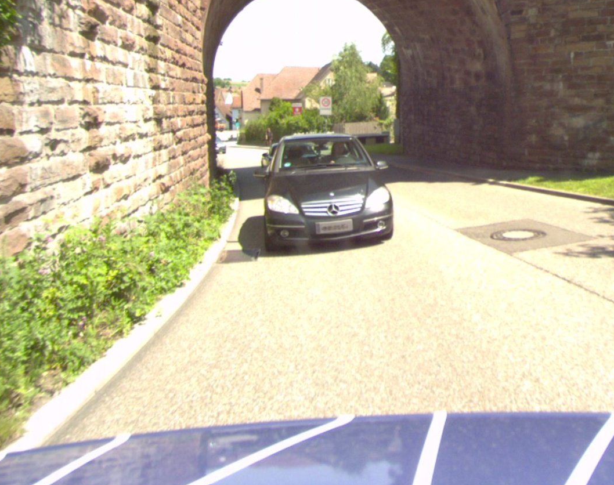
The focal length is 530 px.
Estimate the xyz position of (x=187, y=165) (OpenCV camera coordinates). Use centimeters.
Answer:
(-192, -137, 980)

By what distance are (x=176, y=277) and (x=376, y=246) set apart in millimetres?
2558

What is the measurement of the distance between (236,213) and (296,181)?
4.65 metres

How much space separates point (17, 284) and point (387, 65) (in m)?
27.3

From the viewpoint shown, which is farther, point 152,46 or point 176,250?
point 152,46

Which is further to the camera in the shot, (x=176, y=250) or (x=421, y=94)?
(x=421, y=94)

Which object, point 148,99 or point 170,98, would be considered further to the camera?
point 170,98

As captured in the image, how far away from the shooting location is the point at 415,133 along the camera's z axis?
2181 centimetres

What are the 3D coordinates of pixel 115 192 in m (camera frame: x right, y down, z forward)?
(-1.91, -0.57, 6.25)

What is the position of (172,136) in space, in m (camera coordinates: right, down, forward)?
(-1.90, -1.61, 8.48)

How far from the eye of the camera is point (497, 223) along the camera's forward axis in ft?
28.9

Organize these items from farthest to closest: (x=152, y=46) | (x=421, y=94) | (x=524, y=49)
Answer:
1. (x=421, y=94)
2. (x=524, y=49)
3. (x=152, y=46)

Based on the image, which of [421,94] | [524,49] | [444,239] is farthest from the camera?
[421,94]

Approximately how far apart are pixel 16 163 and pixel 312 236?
3584 mm

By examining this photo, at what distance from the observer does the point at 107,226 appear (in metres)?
6.02

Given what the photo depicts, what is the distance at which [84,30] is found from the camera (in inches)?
208

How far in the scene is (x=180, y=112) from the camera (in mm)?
9124

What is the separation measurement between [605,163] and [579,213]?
454 cm

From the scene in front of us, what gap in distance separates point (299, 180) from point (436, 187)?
714cm

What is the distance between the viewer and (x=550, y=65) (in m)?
12.6

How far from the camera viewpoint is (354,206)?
721 cm

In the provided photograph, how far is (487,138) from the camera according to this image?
15.2m

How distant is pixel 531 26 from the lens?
12633 mm
